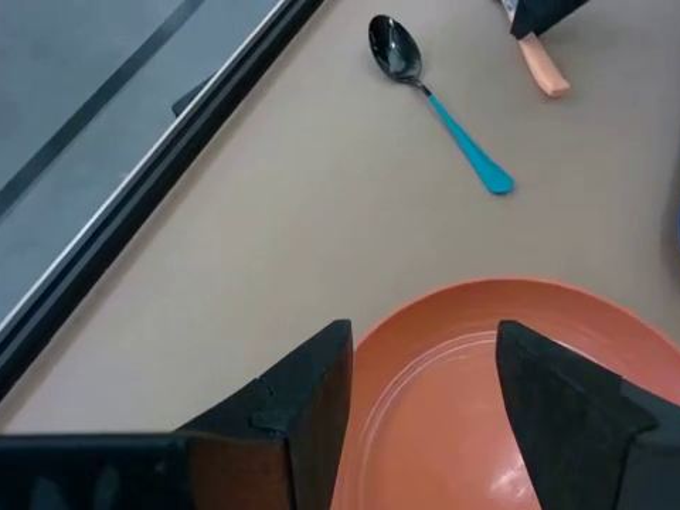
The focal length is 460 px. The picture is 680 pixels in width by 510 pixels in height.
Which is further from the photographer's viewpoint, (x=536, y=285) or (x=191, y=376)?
(x=191, y=376)

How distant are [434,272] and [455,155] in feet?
0.358

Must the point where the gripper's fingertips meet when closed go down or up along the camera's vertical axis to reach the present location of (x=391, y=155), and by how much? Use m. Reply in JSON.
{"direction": "up", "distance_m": 0.105}

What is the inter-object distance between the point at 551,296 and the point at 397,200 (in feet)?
0.468

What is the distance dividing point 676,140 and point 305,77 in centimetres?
33.1

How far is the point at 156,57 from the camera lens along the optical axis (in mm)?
1774

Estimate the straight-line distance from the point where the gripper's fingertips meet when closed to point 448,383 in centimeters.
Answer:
20.3

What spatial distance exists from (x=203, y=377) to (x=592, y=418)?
30.3cm

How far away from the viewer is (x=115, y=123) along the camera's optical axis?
1.636 metres

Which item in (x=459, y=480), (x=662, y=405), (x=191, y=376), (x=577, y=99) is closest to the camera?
(x=662, y=405)

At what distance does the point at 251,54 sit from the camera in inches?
17.71

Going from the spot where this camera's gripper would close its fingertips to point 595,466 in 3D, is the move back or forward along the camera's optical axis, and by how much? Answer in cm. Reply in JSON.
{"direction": "back", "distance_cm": 4.6}

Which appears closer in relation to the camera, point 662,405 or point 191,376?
point 662,405

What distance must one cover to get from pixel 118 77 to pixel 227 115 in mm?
1576

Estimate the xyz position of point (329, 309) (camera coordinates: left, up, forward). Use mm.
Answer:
(7, -40, 335)

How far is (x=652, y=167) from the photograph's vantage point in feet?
1.139

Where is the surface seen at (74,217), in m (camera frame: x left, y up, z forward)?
(0.802, 0.114, 1.470)

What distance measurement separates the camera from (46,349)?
1.161ft

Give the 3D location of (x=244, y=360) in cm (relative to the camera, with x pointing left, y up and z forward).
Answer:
(6.6, -7.4, 32.9)

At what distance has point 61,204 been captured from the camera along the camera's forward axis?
1.498 m

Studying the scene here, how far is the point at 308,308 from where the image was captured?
33.8cm

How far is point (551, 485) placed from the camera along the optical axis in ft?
0.248

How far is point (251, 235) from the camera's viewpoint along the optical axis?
0.372 metres

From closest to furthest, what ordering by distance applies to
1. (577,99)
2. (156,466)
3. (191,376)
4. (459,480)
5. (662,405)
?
(156,466) → (662,405) → (459,480) → (191,376) → (577,99)

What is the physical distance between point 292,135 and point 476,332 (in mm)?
234

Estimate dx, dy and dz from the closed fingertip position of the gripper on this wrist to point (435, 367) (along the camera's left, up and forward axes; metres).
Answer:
(-0.042, -0.054, 0.188)
